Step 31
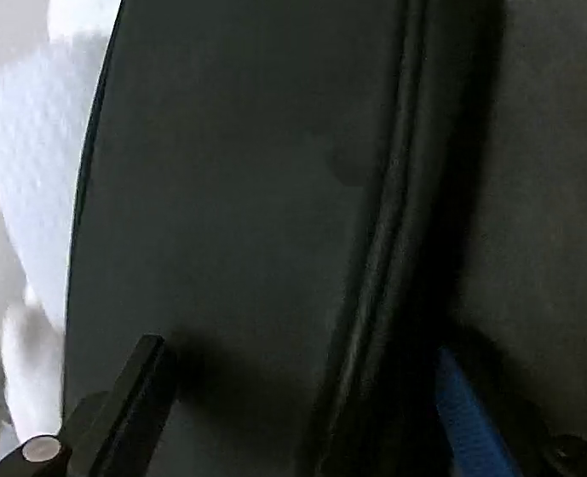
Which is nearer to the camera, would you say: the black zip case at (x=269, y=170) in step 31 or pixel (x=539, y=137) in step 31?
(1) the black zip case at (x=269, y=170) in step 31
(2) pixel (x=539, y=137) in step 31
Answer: 2
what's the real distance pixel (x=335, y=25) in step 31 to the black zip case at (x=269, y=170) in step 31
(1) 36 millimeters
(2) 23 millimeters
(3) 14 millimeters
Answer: 1
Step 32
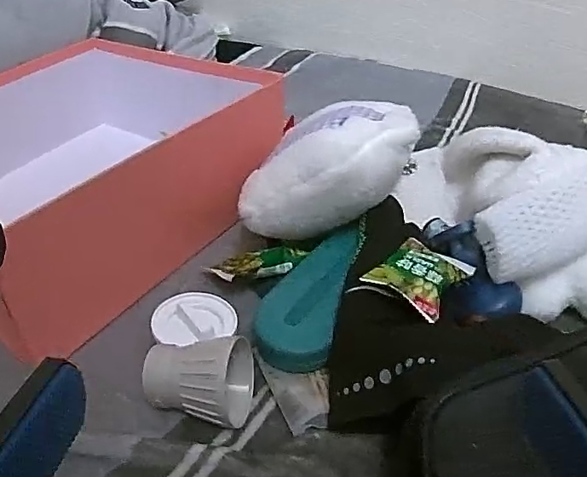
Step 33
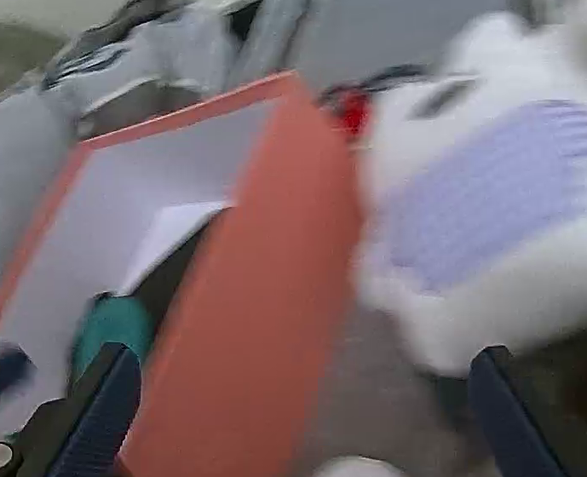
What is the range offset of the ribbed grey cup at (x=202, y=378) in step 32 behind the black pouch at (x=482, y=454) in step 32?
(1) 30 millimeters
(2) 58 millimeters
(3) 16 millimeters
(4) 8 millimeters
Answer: 2
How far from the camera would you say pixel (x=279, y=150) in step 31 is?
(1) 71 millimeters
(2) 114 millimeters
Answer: 2
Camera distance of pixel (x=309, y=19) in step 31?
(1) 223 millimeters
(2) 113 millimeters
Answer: 2
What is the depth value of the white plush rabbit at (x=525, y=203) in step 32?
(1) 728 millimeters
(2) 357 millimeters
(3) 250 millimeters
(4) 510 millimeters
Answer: 2
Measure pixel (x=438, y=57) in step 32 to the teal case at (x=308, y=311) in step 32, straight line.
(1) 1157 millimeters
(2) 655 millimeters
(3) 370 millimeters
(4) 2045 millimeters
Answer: 2
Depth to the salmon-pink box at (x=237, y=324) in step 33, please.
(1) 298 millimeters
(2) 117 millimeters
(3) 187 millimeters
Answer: 1
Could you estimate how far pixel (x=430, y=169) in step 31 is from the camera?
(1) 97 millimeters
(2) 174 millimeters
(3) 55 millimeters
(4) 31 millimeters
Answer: 1
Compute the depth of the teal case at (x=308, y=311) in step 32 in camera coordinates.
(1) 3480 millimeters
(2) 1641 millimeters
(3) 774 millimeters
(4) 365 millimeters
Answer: 4
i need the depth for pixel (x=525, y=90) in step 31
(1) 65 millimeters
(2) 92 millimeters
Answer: 2
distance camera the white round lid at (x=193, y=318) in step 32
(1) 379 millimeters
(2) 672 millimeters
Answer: 1
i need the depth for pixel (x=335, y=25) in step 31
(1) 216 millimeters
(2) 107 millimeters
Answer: 2
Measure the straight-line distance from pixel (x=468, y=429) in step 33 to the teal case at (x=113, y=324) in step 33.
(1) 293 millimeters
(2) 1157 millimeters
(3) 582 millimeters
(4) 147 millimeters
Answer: 1
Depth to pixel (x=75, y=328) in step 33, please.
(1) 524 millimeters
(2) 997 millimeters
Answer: 1
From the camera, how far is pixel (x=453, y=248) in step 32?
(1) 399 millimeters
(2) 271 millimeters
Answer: 1
